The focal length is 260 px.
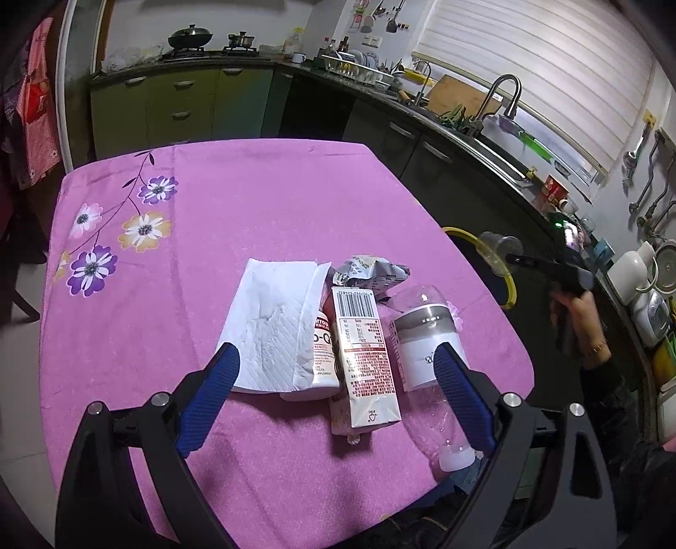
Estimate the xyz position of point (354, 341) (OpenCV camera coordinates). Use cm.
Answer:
(1.3, 4.7, 18.5)

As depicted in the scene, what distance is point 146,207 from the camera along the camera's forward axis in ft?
0.891

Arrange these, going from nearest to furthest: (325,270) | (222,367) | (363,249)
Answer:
(222,367)
(325,270)
(363,249)

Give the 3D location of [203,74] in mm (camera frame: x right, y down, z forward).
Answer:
(-823, -1267, 1090)

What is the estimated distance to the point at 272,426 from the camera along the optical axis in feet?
0.568

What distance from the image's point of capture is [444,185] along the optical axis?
33.42 inches

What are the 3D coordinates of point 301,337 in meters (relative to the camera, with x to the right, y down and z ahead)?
(-0.023, 0.041, 0.174)

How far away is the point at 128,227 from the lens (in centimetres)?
24.3

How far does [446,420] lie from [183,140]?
195.6 cm

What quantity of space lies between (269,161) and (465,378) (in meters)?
0.430

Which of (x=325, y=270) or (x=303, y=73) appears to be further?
(x=303, y=73)

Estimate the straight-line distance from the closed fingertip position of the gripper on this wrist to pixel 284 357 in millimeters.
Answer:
56

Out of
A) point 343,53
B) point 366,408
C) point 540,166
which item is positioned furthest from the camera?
point 343,53

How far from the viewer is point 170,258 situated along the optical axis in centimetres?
23.9

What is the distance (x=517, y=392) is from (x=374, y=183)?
424 millimetres

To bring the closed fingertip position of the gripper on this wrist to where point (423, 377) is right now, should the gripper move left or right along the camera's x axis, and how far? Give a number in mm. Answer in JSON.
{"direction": "right", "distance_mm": 73}

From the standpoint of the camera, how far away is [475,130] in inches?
40.03

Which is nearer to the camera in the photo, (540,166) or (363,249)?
(363,249)

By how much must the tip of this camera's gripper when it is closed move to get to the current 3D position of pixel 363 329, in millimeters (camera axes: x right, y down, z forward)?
(22, 5, 64)

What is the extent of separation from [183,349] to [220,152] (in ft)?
1.109

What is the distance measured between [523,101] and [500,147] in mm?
325

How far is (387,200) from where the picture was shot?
441 millimetres

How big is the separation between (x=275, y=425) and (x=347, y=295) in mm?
120

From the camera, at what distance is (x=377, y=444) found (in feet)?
0.604

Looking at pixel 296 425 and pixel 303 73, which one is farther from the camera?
pixel 303 73

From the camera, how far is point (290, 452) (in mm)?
163

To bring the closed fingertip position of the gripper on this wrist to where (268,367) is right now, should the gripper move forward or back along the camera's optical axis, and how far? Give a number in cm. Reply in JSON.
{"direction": "forward", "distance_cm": 4.1}
